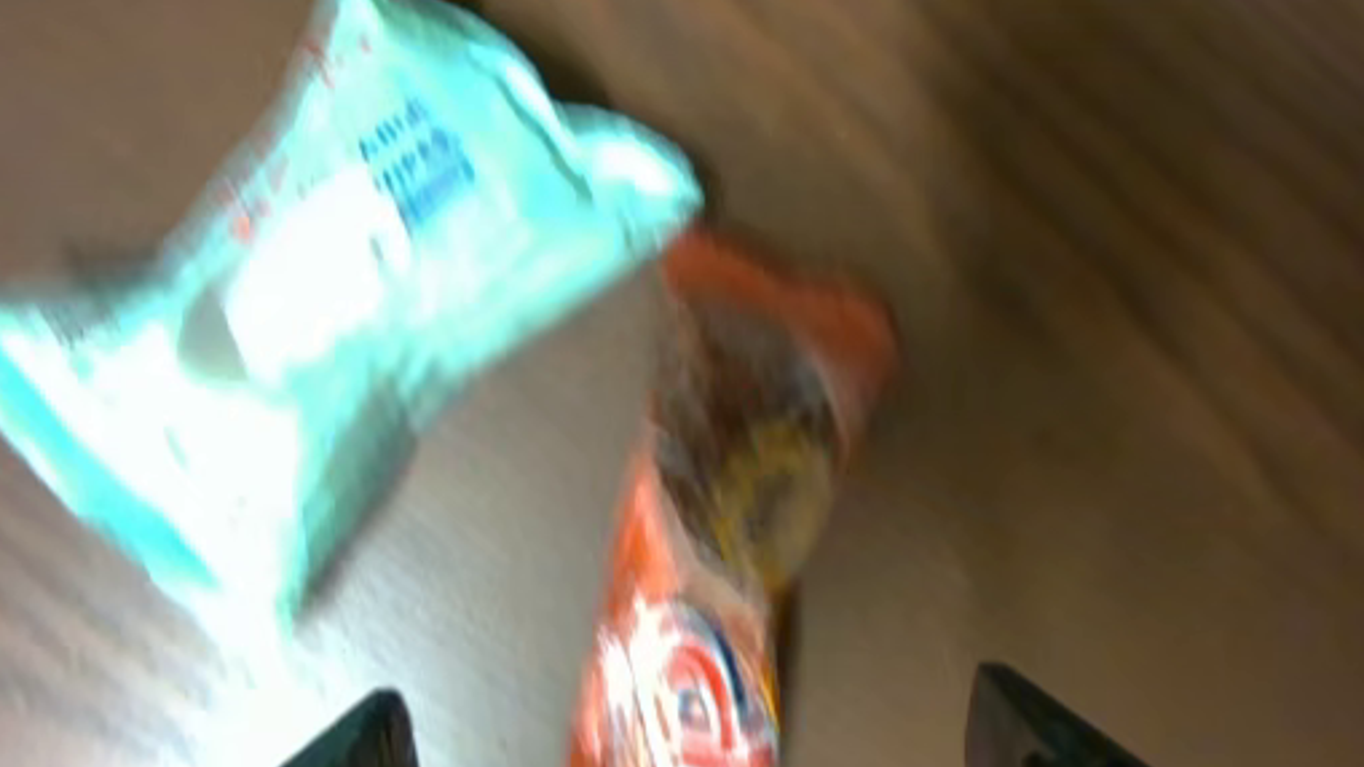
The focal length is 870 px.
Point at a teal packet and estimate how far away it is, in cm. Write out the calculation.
Pixel: (215, 390)
Edges: (55, 493), (503, 38)
Size in the image = sqrt((503 - 55)**2 + (493 - 38)**2) = 639 px
Actual size ~ 11.9 cm
Depth = focal length * actual size / size in the image = 870 * 11.9 / 639 = 16.2 cm
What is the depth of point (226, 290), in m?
0.15
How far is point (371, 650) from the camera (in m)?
0.19
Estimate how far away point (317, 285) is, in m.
0.15
